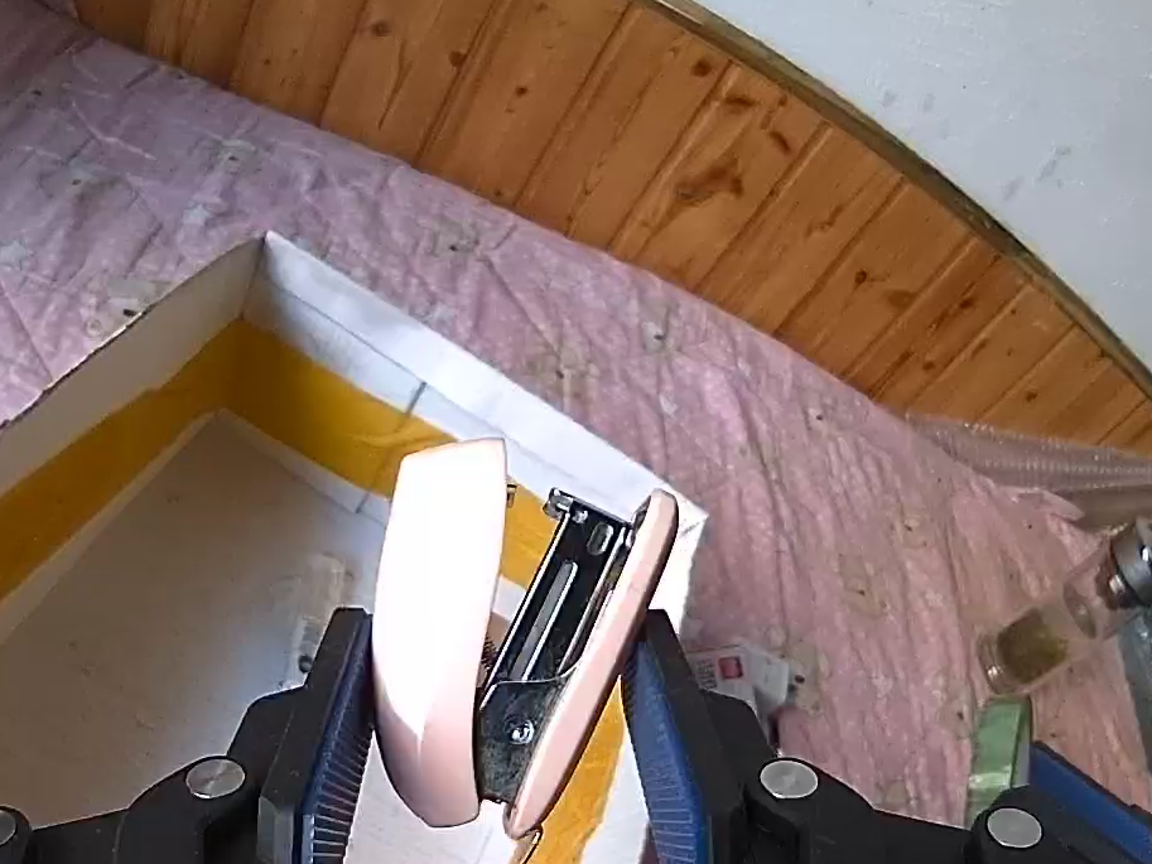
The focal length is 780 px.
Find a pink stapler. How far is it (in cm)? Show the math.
Pixel: (480, 723)
Opposite edges: (373, 602), (615, 679)
Apparent span = √((615 − 373)² + (679 − 602)²) = 254 px
Physical span ≈ 3.6 cm
Depth = focal length × physical span / apparent span = 780 × 3.6 / 254 = 11.1 cm
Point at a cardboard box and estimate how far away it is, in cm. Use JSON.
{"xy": [73, 626], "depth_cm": 28.2}
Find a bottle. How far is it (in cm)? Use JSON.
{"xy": [1132, 569], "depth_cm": 44.0}
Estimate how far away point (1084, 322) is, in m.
0.625
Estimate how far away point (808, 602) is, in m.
0.493
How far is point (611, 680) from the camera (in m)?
0.104
